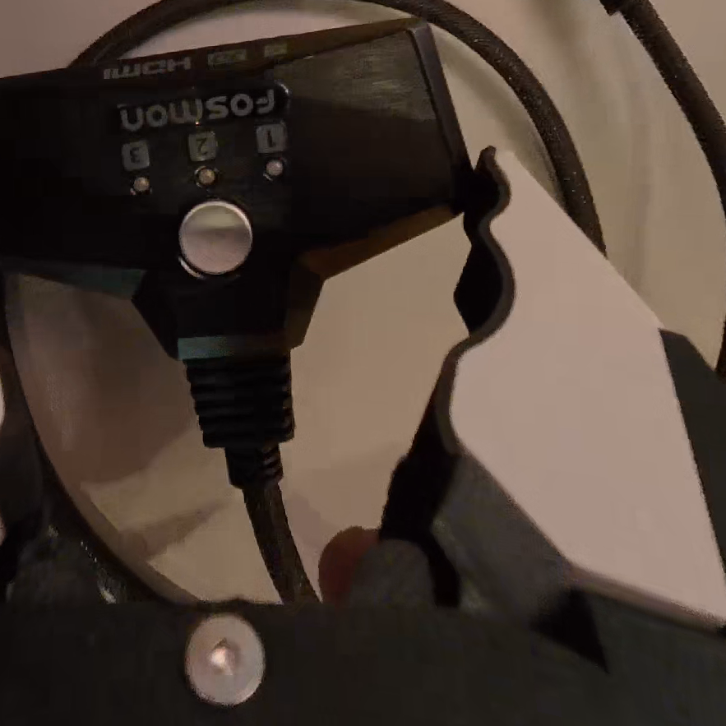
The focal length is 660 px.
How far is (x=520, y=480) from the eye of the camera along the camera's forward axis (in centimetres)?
7.6

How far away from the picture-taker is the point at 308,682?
2.19 inches

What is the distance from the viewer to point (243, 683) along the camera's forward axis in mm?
56

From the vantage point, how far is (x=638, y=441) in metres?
0.08

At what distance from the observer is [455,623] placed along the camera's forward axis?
6.1 centimetres

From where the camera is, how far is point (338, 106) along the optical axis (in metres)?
0.12

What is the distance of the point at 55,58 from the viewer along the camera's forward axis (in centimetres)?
15.2

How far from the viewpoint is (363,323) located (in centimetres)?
20.1

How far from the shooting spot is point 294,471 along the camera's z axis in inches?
7.90
